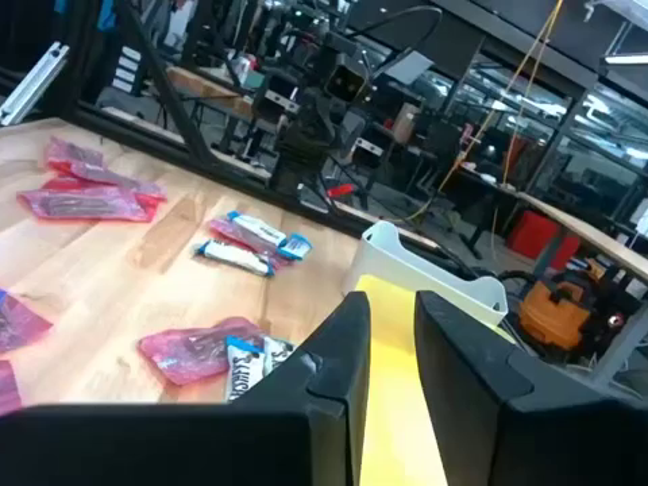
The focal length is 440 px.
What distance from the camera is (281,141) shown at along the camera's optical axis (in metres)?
0.706

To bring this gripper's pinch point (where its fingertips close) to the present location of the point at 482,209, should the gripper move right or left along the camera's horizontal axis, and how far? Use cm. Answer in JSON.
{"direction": "right", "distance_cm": 161.7}

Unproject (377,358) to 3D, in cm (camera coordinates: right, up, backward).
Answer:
(5.5, -11.8, -45.1)

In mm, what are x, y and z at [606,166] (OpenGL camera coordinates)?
(2985, 806, -4411)

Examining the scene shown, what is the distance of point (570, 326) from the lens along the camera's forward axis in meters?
2.788

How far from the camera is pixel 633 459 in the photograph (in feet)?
0.116

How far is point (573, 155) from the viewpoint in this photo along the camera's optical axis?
4.453 meters

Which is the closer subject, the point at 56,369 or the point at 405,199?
the point at 56,369

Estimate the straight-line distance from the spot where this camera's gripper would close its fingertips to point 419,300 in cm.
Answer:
0.9

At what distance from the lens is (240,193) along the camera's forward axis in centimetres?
73.9

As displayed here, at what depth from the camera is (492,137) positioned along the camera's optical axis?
14.759 ft

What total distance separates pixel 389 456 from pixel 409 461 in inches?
0.73

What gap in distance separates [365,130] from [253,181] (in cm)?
23.6

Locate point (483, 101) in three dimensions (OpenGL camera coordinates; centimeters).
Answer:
(166.0, 146.3, -444.5)

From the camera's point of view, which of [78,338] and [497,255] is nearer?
[78,338]

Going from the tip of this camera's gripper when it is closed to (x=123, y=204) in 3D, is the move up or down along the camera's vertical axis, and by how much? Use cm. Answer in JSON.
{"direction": "up", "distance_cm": 6.2}

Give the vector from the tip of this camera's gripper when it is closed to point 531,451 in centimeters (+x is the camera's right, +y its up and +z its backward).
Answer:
(0.6, -0.7, 5.7)

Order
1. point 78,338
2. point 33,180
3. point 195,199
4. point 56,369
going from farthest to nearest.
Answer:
point 195,199 → point 33,180 → point 78,338 → point 56,369

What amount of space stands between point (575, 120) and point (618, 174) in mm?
741

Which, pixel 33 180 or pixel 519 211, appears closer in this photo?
pixel 33 180

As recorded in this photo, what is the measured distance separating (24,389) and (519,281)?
3.705 meters

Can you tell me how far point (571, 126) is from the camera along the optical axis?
4396mm

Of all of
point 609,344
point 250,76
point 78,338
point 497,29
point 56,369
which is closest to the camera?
point 56,369

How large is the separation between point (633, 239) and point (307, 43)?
4.035 m

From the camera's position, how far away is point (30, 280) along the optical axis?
1.158 feet

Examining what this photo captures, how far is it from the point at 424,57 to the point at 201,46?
3.061 m

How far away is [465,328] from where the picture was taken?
0.267ft
